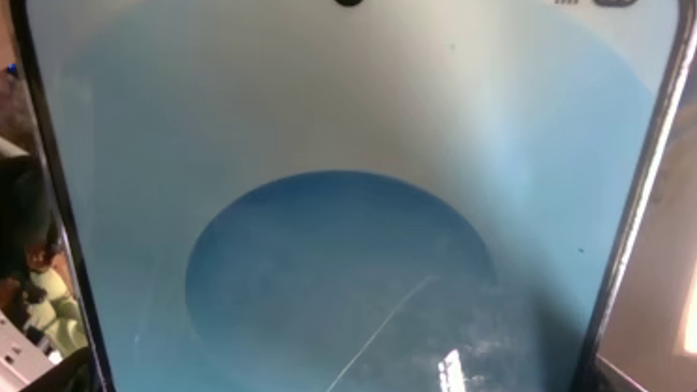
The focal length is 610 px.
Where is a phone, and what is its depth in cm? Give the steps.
Position in the image: (351, 113)
Endpoints: (60, 215), (637, 215)
Span in the image = 637 - 60 = 577 px
True span ≈ 6.9 cm
Distance from the camera = focal length * true span / span in the image = 610 * 6.9 / 577 = 7.3 cm
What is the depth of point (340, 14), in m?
0.06
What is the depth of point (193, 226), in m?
0.07
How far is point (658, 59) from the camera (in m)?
0.06
